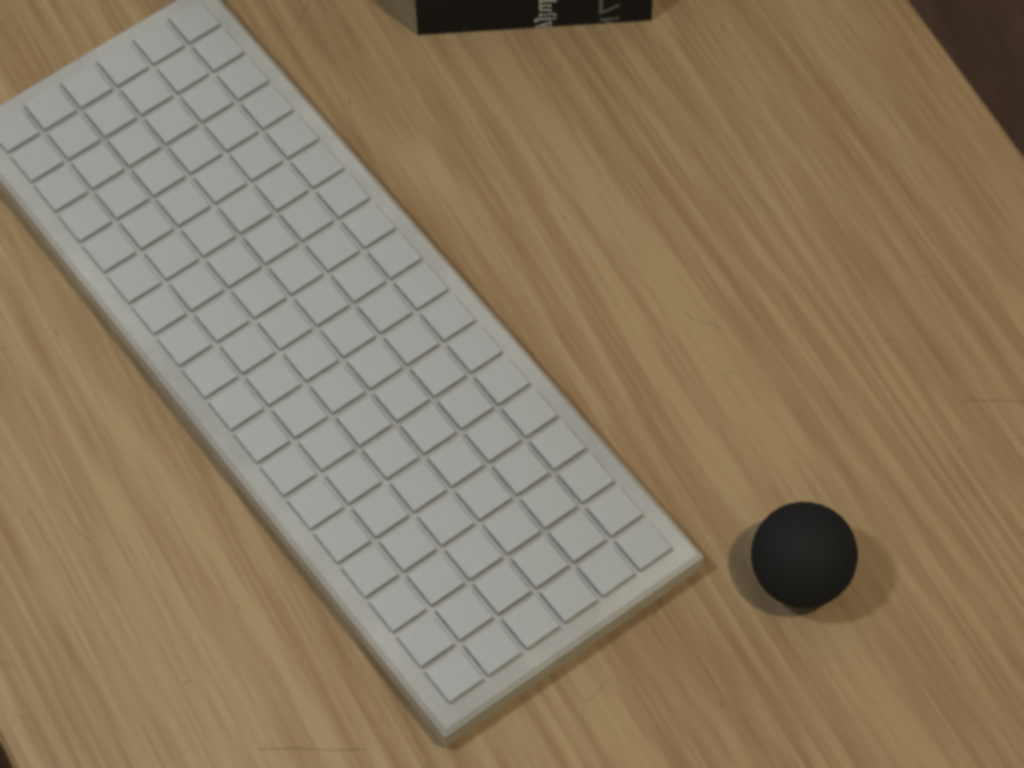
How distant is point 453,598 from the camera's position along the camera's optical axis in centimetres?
124.4

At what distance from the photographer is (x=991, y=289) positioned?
1330 millimetres

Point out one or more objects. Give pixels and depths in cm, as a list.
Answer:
- ball (804,554): 122.6 cm

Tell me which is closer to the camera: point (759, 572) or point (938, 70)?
point (759, 572)

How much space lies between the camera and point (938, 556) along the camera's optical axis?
127.0 cm

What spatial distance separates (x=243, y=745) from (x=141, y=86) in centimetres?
30.8

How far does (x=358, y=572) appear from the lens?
1250 millimetres

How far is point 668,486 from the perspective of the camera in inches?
50.63

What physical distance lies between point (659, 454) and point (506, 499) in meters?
0.072

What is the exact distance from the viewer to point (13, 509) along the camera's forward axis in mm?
1283

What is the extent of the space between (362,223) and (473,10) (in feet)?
0.395

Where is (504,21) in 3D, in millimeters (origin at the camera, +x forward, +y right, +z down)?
(1391, -3, -162)

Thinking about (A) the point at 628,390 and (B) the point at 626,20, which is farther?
(B) the point at 626,20

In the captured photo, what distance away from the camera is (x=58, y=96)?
1.361 m

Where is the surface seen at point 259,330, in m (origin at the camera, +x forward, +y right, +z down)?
(1.307, -0.106, -0.022)

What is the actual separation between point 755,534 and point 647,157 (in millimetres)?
202

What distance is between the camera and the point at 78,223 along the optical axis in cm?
133.0
